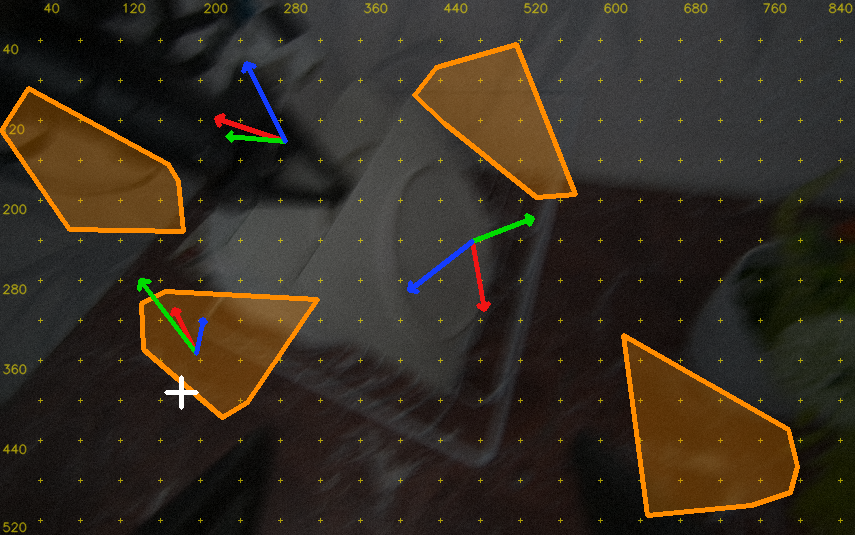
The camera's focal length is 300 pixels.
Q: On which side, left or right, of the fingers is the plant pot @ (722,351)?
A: right
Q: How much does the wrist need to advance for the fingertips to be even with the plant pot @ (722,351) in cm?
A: 13.0cm
